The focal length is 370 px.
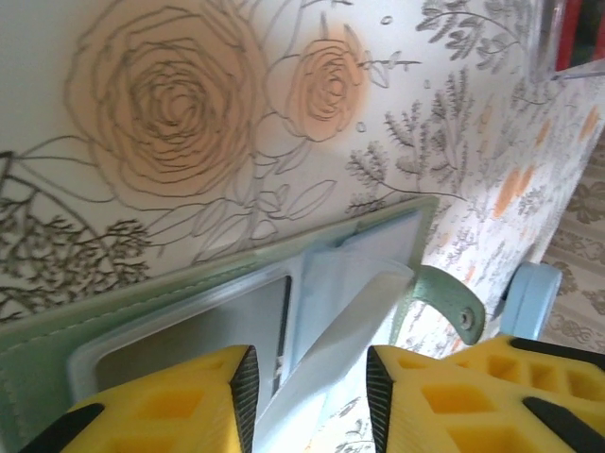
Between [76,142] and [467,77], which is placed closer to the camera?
[76,142]

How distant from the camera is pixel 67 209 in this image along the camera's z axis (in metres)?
0.06

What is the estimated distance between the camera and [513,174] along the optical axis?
0.26 metres

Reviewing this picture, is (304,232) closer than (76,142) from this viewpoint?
No

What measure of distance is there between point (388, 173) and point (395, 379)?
84 millimetres

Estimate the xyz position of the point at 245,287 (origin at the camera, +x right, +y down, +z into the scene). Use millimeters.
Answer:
(-16, 16, 99)

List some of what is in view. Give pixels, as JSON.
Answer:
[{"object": "pale sheet", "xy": [331, 329]}]

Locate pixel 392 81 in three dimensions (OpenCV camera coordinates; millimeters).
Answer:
(28, -46, 116)

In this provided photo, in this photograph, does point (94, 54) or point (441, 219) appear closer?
point (94, 54)

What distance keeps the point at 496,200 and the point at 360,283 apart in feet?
0.60

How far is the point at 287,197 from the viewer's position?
102 millimetres

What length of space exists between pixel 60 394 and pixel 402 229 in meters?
0.12

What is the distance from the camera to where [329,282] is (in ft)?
0.39

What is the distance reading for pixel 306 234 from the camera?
0.11m

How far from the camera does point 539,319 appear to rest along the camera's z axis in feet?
1.32

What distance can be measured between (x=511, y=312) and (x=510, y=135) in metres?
0.28

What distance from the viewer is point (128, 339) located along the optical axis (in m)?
0.08

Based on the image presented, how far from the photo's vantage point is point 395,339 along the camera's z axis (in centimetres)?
20.7
